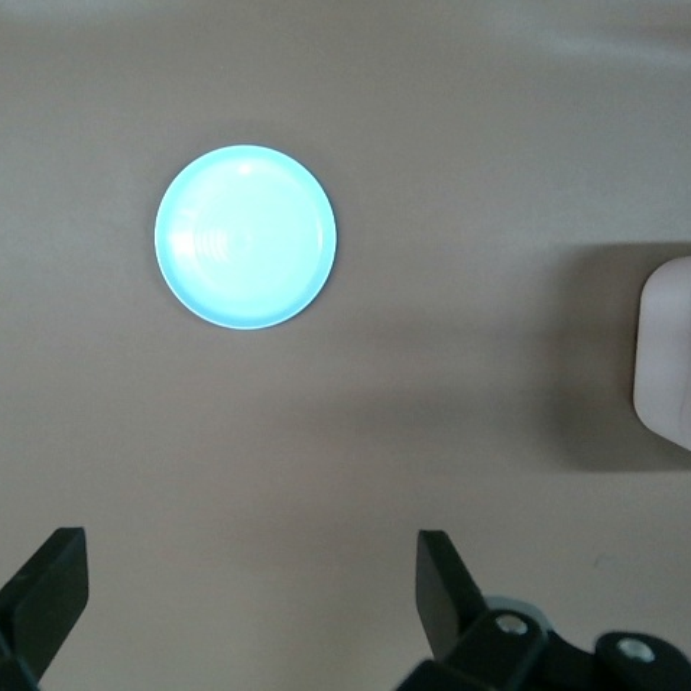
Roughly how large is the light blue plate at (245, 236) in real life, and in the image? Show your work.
Real size ≈ 18.5 cm
Edges: (245, 146), (245, 328)
Size in pixels = 328 - 146 = 182 px
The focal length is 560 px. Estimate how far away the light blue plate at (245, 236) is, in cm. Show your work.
Depth = focal length · real size / size in pixels = 560 · 18.5 / 182 = 56.9 cm
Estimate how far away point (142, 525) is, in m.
0.629
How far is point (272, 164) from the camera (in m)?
0.571
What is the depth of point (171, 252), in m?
0.580
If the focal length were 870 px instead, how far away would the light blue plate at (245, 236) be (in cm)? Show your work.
Depth = focal length · real size / size in pixels = 870 · 18.5 / 182 = 88.4 cm
